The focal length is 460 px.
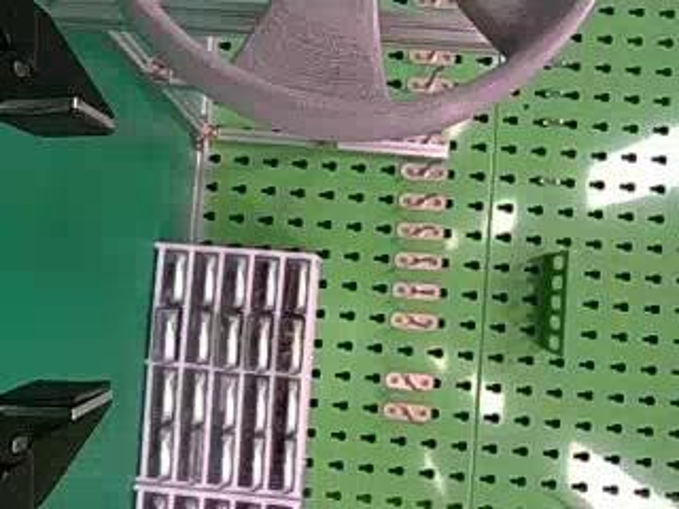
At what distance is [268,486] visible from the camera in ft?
2.017

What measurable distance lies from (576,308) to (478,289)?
146 mm

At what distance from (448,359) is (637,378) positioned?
310 millimetres

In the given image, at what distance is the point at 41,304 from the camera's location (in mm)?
382

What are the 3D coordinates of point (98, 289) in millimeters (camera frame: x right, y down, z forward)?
(-259, 38, 478)

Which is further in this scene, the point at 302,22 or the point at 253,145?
the point at 253,145

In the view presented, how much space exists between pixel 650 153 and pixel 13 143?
2.936 ft

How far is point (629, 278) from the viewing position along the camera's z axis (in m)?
0.784

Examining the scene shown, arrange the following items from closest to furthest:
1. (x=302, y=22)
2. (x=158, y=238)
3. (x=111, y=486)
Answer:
(x=302, y=22) < (x=111, y=486) < (x=158, y=238)

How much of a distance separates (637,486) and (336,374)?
0.519m

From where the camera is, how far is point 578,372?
2.524 ft

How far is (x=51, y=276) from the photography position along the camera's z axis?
393 mm

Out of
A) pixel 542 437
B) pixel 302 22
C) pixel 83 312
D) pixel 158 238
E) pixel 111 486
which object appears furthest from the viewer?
pixel 542 437

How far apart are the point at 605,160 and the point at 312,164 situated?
491mm

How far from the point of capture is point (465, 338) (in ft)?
2.524

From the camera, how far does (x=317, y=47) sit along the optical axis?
24.6cm

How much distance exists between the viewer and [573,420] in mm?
763

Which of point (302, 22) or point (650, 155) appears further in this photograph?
point (650, 155)

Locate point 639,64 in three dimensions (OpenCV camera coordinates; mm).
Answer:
(505, -321, 796)

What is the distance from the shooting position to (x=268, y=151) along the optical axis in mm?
781

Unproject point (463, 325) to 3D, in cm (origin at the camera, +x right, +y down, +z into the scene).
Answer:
(20.6, 11.9, 77.4)

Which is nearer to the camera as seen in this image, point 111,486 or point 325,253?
point 111,486

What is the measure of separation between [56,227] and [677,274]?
898 mm
